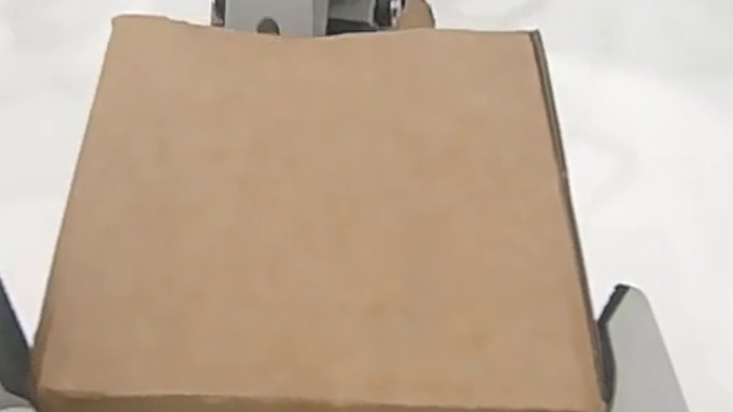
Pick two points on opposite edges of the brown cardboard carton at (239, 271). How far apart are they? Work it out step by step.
Physical size ≈ 7.6 cm
Edges: (51, 267), (585, 281)
Size in pixels = √((585 - 51)² + (281 - 267)²) = 534 px
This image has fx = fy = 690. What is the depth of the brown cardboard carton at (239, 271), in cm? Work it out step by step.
Distance = focal length · physical size / size in pixels = 690 · 7.6 / 534 = 9.8 cm
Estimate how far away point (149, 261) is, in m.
0.098
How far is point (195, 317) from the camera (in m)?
0.093
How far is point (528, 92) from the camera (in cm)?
12.0
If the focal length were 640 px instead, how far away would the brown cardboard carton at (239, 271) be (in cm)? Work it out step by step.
Distance = focal length · physical size / size in pixels = 640 · 7.6 / 534 = 9.1 cm
